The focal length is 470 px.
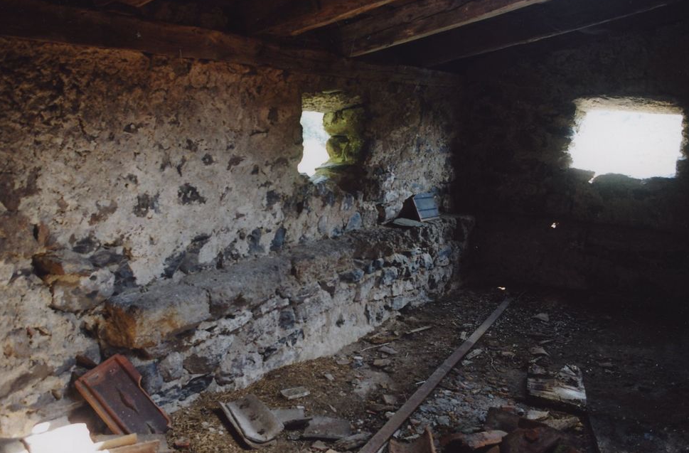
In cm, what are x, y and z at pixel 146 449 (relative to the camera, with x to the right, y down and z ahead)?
(-90, 101, 213)

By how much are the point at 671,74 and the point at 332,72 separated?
315 centimetres

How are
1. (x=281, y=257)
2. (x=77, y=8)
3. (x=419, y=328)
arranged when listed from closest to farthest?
1. (x=77, y=8)
2. (x=281, y=257)
3. (x=419, y=328)

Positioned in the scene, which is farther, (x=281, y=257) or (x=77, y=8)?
(x=281, y=257)

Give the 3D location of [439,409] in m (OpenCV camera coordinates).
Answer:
(0.58, 1.13, 2.91)

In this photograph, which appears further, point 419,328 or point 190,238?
point 419,328

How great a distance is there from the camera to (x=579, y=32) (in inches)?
176

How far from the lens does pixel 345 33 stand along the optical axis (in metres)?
3.32

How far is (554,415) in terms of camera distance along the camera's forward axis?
9.40 ft

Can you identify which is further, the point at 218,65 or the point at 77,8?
the point at 218,65

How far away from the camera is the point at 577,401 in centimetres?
295

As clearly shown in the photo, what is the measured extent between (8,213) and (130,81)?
2.81 ft

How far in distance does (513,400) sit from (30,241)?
2887 mm

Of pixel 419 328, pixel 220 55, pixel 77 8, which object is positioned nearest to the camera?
pixel 77 8

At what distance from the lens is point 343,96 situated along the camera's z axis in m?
3.79

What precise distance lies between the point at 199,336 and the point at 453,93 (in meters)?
3.71

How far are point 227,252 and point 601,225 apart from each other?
3.81 metres

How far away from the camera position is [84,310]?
2341mm

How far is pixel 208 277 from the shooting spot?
2.78 metres

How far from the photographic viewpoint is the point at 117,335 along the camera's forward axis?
7.77 feet

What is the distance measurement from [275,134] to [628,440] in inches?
109

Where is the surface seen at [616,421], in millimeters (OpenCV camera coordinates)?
(1608, 1151, 2797)

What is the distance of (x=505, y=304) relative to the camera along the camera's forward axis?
4630mm
